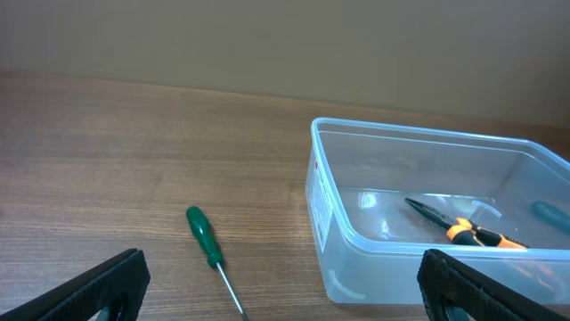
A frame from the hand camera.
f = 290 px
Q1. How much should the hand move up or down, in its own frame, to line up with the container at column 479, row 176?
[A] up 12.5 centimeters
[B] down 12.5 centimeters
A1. [B]

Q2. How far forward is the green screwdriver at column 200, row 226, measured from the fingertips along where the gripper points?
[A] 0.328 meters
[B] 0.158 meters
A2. [B]

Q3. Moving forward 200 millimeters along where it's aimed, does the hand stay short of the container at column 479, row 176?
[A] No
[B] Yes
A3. [B]

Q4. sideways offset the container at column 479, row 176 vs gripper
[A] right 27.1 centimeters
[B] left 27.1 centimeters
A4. [A]

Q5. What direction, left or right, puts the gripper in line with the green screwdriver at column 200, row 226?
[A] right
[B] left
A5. [B]

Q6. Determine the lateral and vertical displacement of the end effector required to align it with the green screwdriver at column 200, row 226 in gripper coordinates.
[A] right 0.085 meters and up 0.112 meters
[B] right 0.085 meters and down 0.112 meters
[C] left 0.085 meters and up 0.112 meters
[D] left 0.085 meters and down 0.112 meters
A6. [D]

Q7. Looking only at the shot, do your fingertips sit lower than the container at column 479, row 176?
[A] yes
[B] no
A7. [A]

